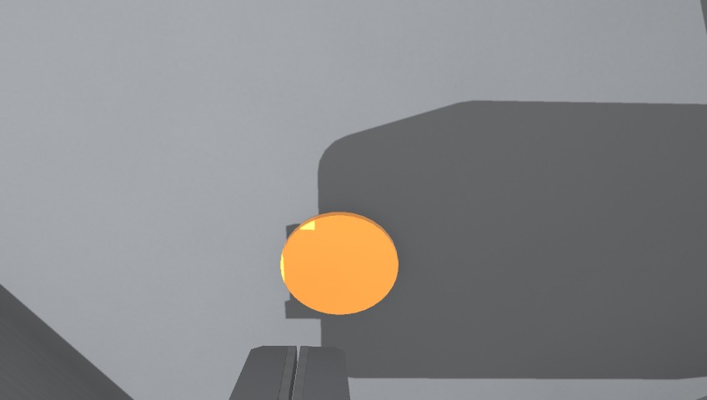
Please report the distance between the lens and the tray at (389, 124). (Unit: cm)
About 9 cm
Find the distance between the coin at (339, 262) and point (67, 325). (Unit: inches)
About 3 in
